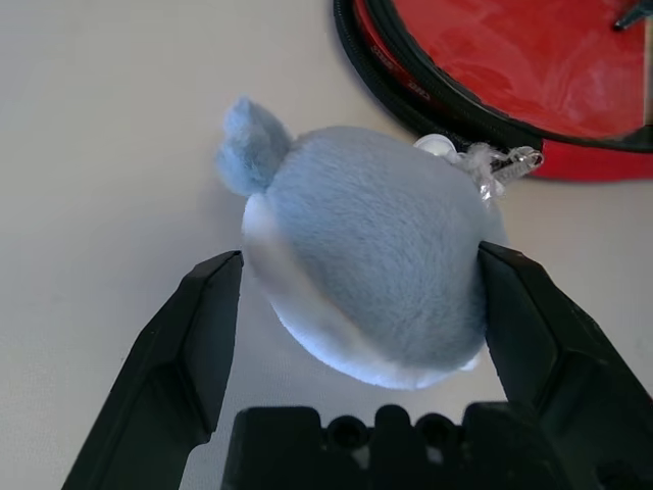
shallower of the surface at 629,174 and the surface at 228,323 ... the surface at 228,323
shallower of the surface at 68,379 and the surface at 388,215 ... the surface at 388,215
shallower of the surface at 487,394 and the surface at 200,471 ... the surface at 200,471
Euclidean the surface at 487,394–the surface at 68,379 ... 152 mm
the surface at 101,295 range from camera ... 146 mm
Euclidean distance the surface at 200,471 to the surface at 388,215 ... 105 mm
